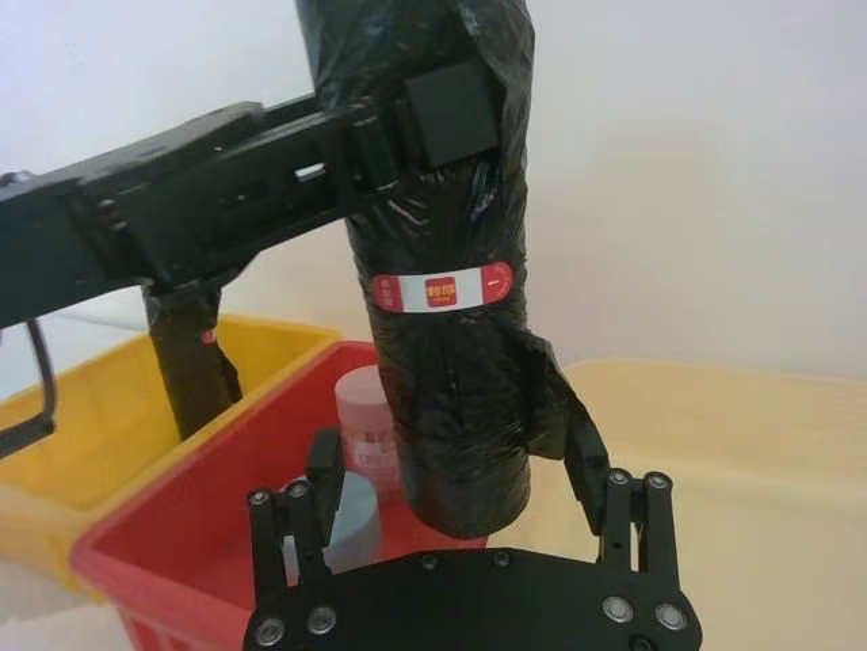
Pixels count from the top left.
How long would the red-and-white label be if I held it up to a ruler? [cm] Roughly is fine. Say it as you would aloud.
four centimetres
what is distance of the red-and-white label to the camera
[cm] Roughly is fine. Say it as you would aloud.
thirteen centimetres
